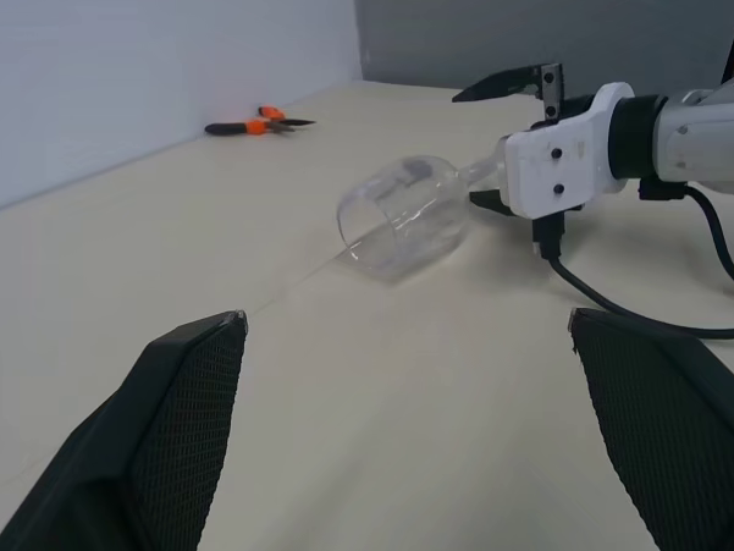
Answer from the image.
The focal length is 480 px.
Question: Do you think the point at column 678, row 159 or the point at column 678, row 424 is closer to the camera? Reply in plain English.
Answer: The point at column 678, row 424, I think.

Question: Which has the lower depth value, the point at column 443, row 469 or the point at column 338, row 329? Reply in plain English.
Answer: The point at column 443, row 469 is closer to the camera.

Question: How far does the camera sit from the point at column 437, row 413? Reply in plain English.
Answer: 232 millimetres, roughly.

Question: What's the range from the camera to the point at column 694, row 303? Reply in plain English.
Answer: Roughly 282 millimetres.

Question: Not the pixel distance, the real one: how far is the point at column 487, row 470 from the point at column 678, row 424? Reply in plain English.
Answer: About 148 millimetres apart.

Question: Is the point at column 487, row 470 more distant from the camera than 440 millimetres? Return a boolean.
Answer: false

